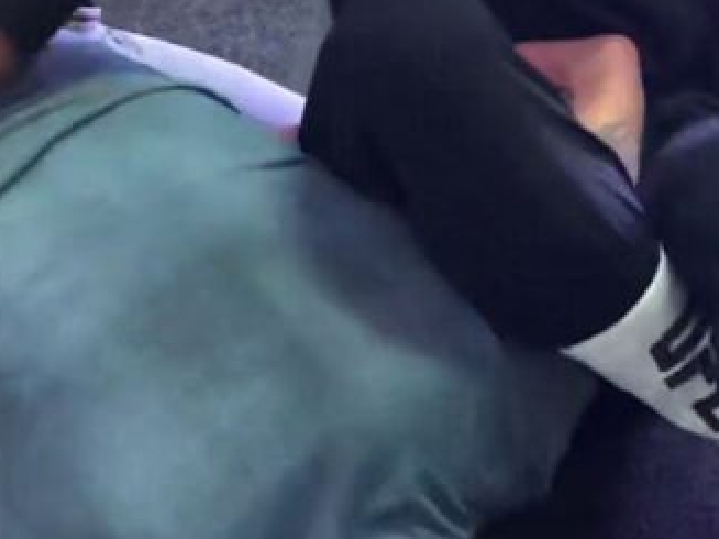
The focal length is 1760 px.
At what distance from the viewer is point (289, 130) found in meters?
1.19

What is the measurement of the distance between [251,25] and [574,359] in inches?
27.2

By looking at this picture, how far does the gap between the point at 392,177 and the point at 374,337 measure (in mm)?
98

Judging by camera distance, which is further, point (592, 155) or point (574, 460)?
point (574, 460)

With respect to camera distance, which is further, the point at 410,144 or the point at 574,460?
the point at 574,460

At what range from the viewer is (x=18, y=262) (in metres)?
0.97

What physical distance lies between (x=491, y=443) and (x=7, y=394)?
271mm

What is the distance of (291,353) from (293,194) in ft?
0.34

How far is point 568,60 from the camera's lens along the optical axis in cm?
112

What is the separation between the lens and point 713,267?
3.02ft

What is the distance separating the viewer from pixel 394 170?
98cm

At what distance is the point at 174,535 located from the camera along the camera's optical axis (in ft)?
2.97

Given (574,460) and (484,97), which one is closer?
(484,97)

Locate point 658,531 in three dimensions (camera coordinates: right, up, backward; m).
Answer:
(0.20, -0.18, -1.18)

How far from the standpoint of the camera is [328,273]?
3.23 feet

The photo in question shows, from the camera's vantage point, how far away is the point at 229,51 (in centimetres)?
158

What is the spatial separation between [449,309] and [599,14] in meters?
0.24

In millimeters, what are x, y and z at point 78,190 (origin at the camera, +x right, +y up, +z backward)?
(-158, 45, -993)

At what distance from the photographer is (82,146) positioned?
1017 mm

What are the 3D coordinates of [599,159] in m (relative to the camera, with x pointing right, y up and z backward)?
(0.13, 0.06, -0.94)

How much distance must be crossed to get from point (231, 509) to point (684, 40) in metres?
0.44
